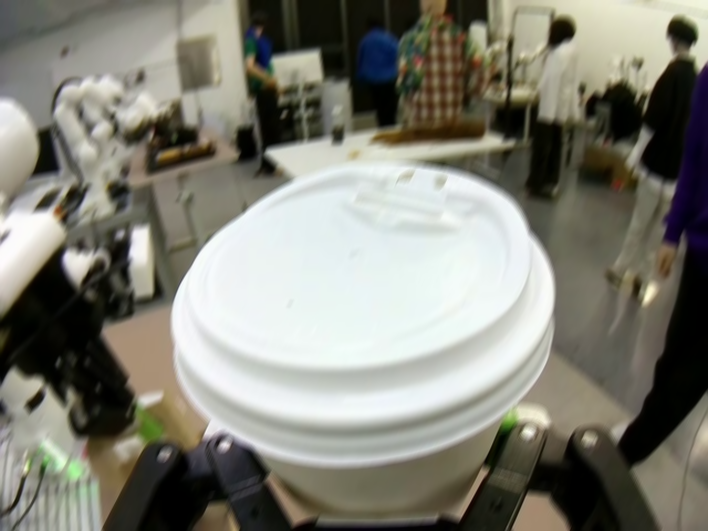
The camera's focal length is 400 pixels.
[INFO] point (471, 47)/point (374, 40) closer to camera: Point (471, 47)
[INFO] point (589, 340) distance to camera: 1.89 meters
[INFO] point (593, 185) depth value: 3.71 meters
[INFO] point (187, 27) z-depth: 4.78 meters
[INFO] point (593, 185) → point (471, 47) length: 2.40 meters
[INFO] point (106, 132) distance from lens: 2.25 meters
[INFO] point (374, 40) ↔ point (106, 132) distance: 2.99 meters
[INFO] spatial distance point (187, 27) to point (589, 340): 6.14 meters
